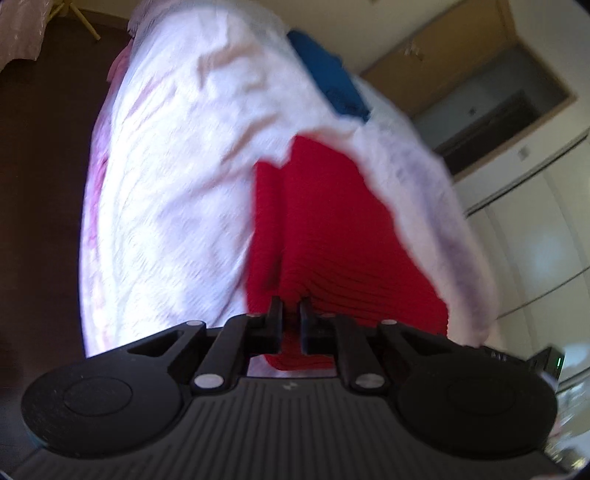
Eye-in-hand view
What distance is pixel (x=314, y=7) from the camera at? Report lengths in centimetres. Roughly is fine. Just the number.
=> 121
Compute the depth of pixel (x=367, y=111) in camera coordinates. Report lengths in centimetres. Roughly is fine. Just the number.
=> 69
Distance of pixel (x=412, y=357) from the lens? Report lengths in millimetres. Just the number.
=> 69
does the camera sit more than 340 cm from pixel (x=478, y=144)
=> no
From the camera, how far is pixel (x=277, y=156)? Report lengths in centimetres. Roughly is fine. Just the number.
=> 29
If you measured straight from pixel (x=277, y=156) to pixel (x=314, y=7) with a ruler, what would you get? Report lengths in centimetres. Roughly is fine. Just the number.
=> 161
